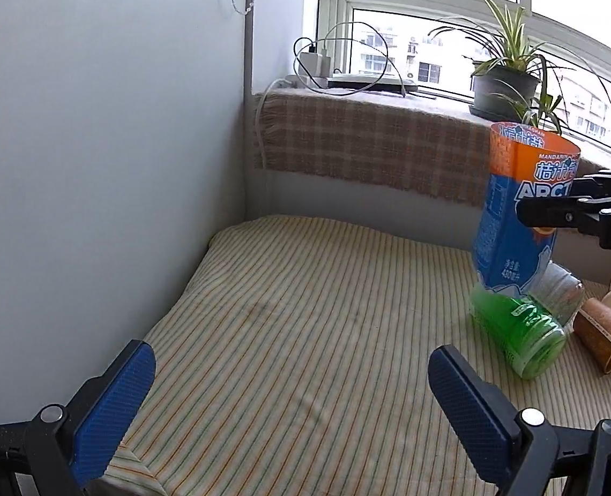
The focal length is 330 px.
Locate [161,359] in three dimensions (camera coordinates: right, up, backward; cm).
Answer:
(-13.3, -10.3, -27.4)

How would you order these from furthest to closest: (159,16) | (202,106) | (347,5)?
(347,5) > (202,106) > (159,16)

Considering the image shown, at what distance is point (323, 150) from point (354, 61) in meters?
0.84

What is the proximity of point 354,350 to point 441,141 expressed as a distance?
35.2 cm

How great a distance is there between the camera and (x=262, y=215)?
24.46 inches

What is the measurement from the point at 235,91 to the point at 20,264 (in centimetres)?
41.3

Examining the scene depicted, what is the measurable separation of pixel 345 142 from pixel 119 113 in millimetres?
350

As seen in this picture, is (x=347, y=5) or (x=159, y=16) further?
(x=347, y=5)

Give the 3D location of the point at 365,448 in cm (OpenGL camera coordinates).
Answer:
(4.8, -15.4, -21.8)

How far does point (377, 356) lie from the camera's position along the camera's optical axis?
0.983 ft

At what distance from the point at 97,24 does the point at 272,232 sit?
37.0 centimetres

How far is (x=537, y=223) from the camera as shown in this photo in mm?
176

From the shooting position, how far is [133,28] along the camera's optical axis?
0.797 feet

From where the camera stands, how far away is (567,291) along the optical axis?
28.1cm

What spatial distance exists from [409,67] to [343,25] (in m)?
0.29

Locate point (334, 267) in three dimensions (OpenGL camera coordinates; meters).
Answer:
(0.038, -0.025, -0.425)

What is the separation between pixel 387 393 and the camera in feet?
0.87

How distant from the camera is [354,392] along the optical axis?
26.6cm

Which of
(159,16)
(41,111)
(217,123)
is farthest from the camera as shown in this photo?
(217,123)

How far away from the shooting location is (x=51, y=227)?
0.712 feet

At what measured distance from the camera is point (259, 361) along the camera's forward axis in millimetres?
286

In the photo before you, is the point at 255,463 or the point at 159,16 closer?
the point at 255,463

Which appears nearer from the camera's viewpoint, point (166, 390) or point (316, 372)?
point (166, 390)
